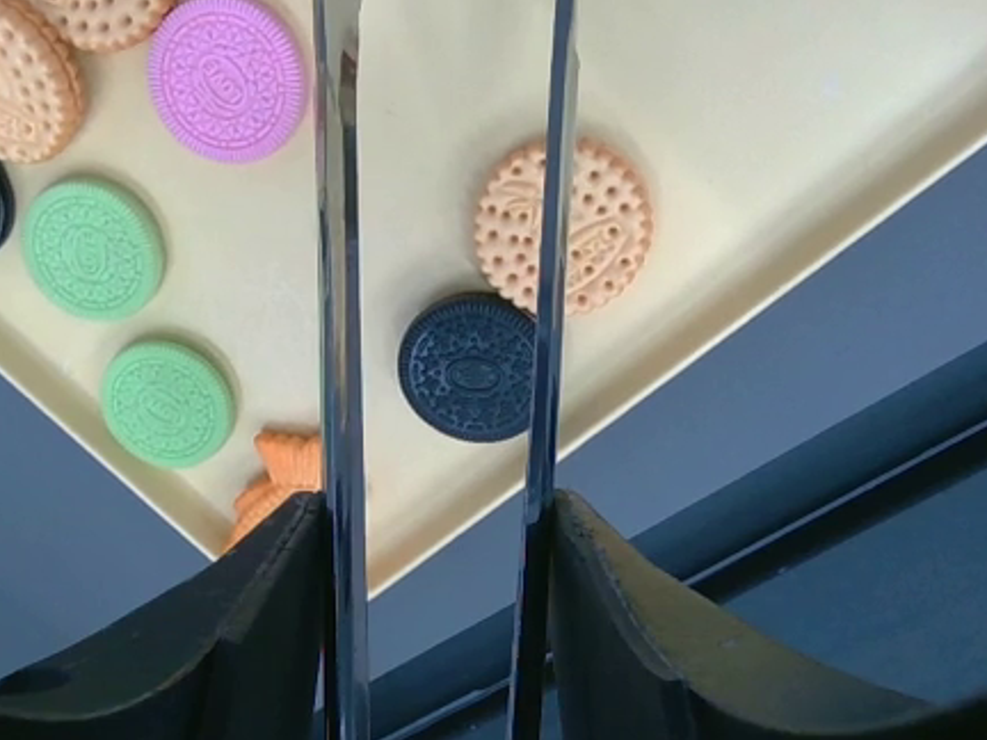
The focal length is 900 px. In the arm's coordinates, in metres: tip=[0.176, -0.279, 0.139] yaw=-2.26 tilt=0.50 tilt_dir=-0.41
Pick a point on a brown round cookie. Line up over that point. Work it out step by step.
Brown round cookie: pixel (608, 197)
Spot straight below the gripper: (500, 315)
Gap right in the image ≈ 0.028 m
Gap up in the image ≈ 0.034 m
Image right, in the arm's axes = (cos(yaw), sin(yaw)) = (cos(-2.26), sin(-2.26)) = (-0.636, -0.772)
Image up, in the arm's axes = (-sin(yaw), cos(yaw)) = (0.772, -0.636)
Move = gap right * image right + gap up * image up = 0.028 * (-0.636, -0.772) + 0.034 * (0.772, -0.636) = (0.008, -0.043) m
Target = tip + move = (0.176, -0.279) + (0.008, -0.043) = (0.184, -0.322) m
Distance to move = sqrt(0.008^2 + (-0.043)^2) = 0.044 m
Lined up before moving (within 0.02 m)? 0.044 >= 0.02, so no
